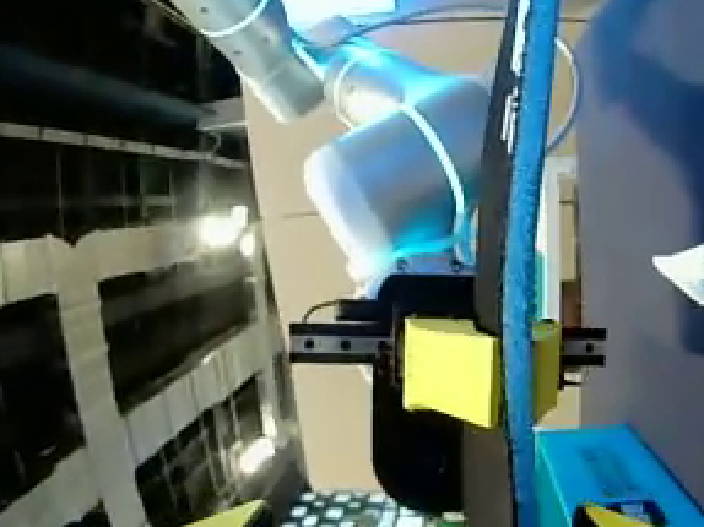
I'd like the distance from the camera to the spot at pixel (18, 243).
455 cm.
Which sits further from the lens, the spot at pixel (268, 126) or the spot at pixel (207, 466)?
The spot at pixel (207, 466).
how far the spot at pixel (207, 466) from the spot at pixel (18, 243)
413 cm.
